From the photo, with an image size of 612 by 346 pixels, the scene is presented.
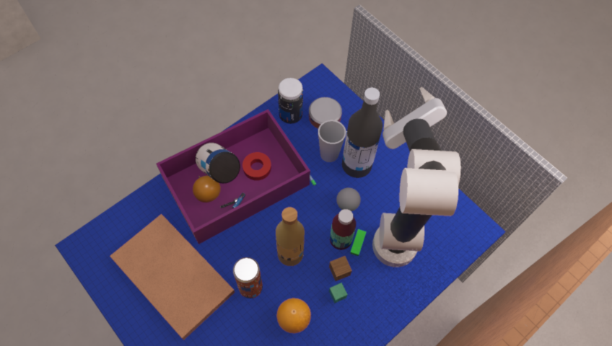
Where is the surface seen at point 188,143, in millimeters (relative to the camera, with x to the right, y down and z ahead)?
(-469, -116, 2149)

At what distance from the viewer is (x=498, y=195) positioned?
1421mm

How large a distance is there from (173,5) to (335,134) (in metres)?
1.51

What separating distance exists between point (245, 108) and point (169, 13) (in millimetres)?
636

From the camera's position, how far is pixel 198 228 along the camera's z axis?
3.894 ft

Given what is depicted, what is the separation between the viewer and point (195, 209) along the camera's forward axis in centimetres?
128.6

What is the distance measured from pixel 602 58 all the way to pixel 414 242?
178.0 cm

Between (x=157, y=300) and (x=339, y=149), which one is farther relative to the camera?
(x=339, y=149)

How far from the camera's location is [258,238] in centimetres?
125.8

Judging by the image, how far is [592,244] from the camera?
0.67 m

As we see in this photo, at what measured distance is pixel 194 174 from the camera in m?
1.33

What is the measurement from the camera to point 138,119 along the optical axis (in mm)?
2198

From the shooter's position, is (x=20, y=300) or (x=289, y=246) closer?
(x=289, y=246)

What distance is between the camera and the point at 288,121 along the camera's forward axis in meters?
1.39

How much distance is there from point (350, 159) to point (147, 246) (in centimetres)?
50.5

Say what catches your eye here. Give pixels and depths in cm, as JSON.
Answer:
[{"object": "cup", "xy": [330, 135], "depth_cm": 133.0}, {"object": "jar", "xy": [290, 100], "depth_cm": 131.0}, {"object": "cube", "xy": [338, 293], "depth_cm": 117.3}, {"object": "bottle", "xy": [343, 230], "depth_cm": 115.4}]

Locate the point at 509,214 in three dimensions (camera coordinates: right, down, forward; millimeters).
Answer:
(539, 110, 1433)

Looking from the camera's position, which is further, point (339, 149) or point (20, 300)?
point (20, 300)
